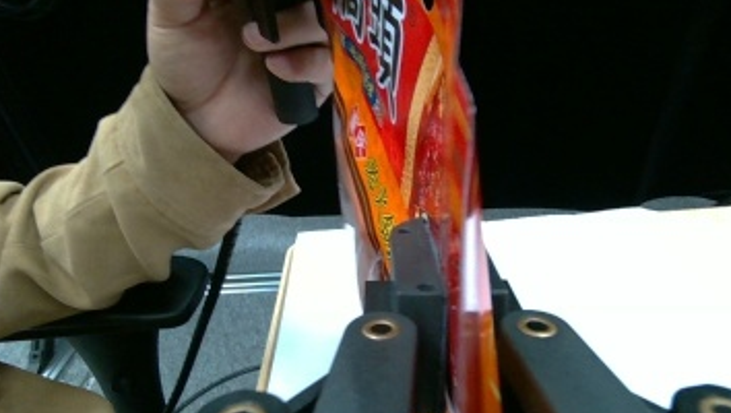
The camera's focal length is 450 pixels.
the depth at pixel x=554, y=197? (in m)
1.340

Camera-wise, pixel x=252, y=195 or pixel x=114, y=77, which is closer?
pixel x=252, y=195

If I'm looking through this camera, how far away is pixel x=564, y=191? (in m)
1.328

